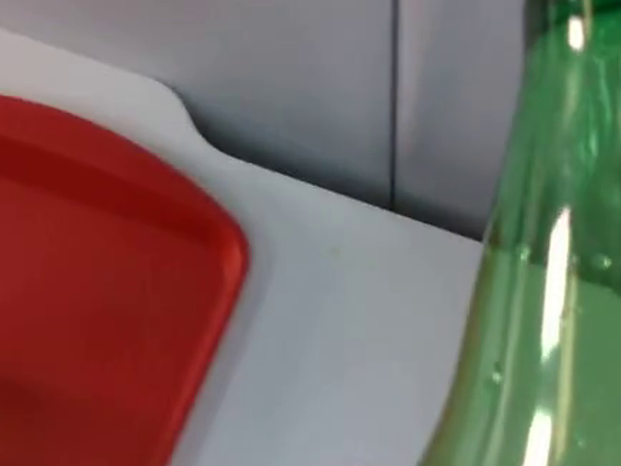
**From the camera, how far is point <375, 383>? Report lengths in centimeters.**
Estimated at 42.0 cm.

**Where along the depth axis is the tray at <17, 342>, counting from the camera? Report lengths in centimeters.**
The tray at <17, 342> sits about 44.1 cm away.

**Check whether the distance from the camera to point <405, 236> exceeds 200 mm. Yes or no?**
yes

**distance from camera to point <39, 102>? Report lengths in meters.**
It's roughly 0.504 m from the lens.

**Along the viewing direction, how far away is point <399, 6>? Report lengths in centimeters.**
Roughly 34.3 cm.

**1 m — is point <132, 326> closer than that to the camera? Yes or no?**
yes

